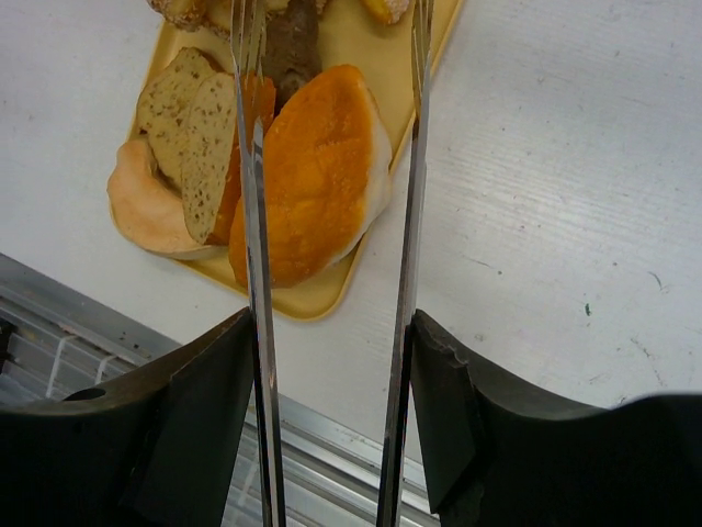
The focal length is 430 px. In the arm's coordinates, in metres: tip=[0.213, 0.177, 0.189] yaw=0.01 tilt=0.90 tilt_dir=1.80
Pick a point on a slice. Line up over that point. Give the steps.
Slice: at (211, 161)
Where the gripper would land: (404, 289)
Offset right in the picture ≈ -0.111 m
Offset up in the picture ≈ 0.081 m
Picture right, in the arm's axes = (cos(yaw), sin(yaw)) = (cos(0.01), sin(0.01)) = (1.000, 0.010)
Picture up, in the arm's axes = (-sin(yaw), cos(yaw)) = (-0.010, 1.000)
Move = offset right * picture right + offset up * picture up = -0.111 * (1.000, 0.010) + 0.081 * (-0.010, 1.000) = (-0.112, 0.080) m
New position = tip + move = (0.213, 0.177) + (-0.112, 0.080) = (0.101, 0.257) m
Length of the move = sqrt((-0.112)^2 + 0.080^2) = 0.138 m
Already lined up (within 0.02 m)? 0.138 >= 0.02, so no
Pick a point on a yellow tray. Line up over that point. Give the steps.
Yellow tray: at (352, 38)
Where the gripper would land: (404, 289)
Offset right in the picture ≈ -0.040 m
Offset up in the picture ≈ 0.183 m
Picture right, in the arm's axes = (cos(yaw), sin(yaw)) = (cos(0.01), sin(0.01)) = (1.000, 0.010)
Picture up, in the arm's axes = (-sin(yaw), cos(yaw)) = (-0.010, 1.000)
Move = offset right * picture right + offset up * picture up = -0.040 * (1.000, 0.010) + 0.183 * (-0.010, 1.000) = (-0.042, 0.183) m
New position = tip + move = (0.213, 0.177) + (-0.042, 0.183) = (0.171, 0.360) m
Length of the move = sqrt((-0.042)^2 + 0.183^2) = 0.188 m
Already lined up (within 0.02 m)? 0.188 >= 0.02, so no
